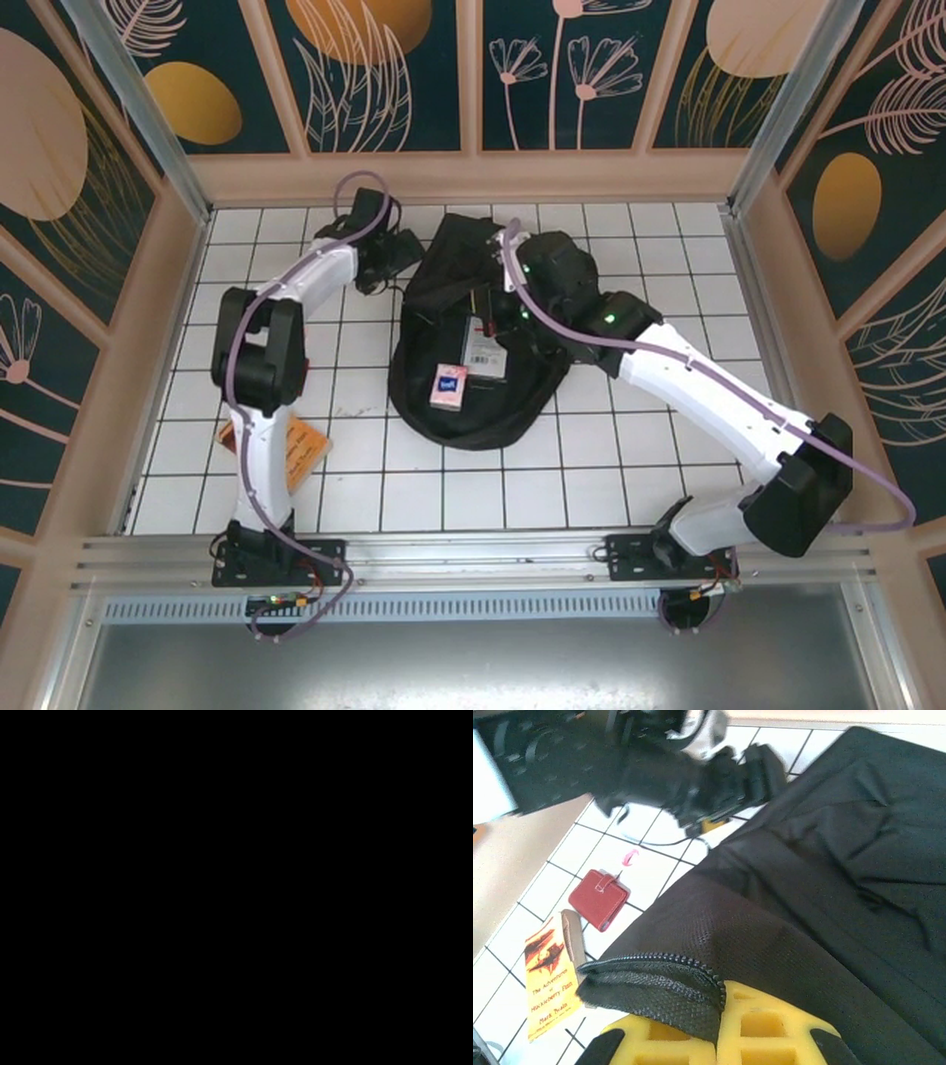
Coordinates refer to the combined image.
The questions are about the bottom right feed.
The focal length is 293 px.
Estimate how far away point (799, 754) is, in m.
0.48
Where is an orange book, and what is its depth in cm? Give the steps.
Position in the image: (547, 980)
Edges: (553, 916), (557, 1023)
Size in pixels = √((557 - 553)² + (1023 - 916)²) = 107 px
Real size ≈ 16.9 cm
Depth = focal length · real size / size in pixels = 293 · 16.9 / 107 = 46.3 cm
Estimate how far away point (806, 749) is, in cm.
47.5
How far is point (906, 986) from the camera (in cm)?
25.2
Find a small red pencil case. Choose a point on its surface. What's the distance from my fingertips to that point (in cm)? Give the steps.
Where the fingertips would meet: pixel (715, 998), depth ≈ 9.3 cm
Small red pencil case: pixel (602, 899), depth ≈ 47.9 cm
Forward = object depth - fingertip depth = 47.9 - 9.3 = 38.6 cm
Right of the fingertips ≈ -17.7 cm
Down from the fingertips ≈ -2.1 cm
Straight-line distance = √(forward² + right² + down²) = √(38.6² + (-17.7)² + (-2.1)²) = 42.5 cm
